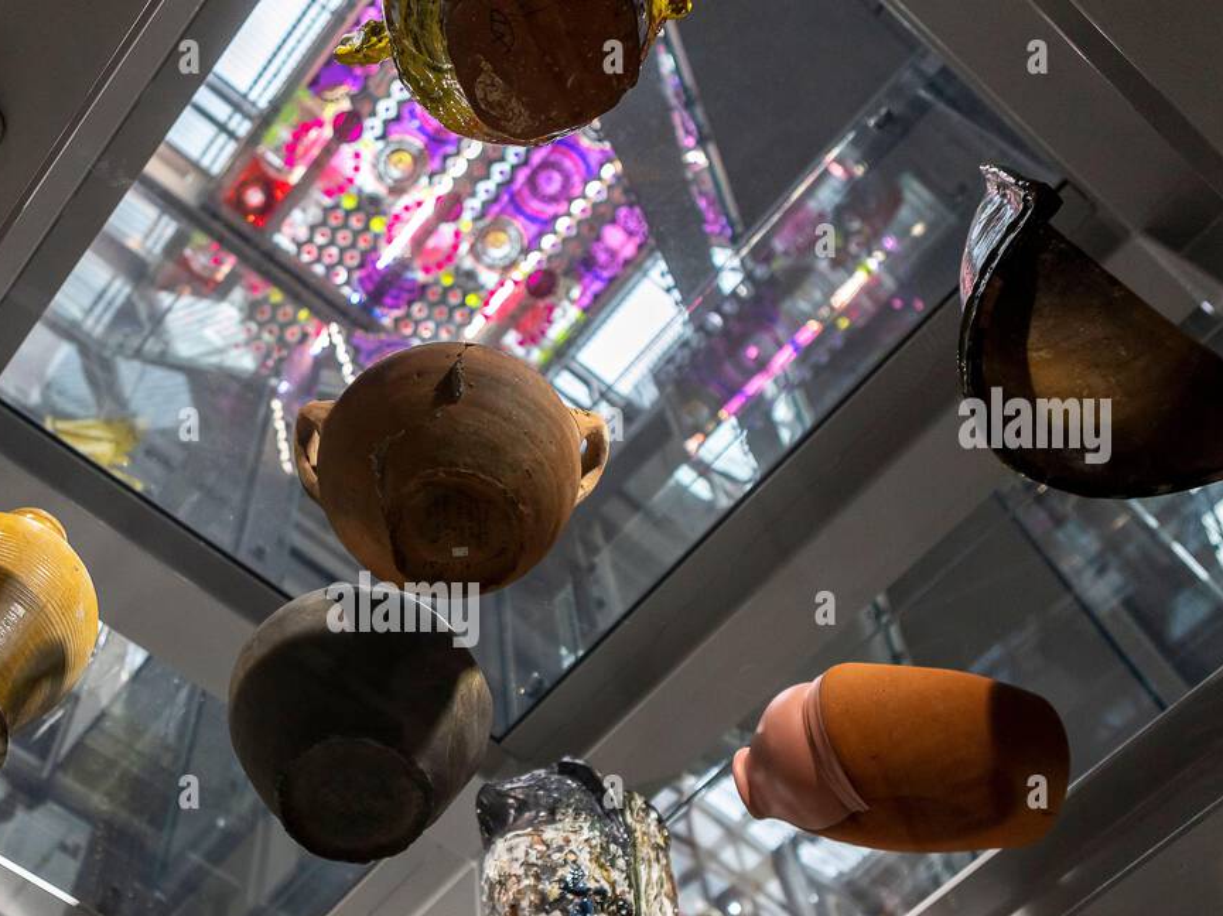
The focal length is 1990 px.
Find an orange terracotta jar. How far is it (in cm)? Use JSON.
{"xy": [906, 758], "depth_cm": 122.0}
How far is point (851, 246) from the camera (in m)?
1.625
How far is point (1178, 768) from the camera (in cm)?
133.7
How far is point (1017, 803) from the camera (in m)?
1.214
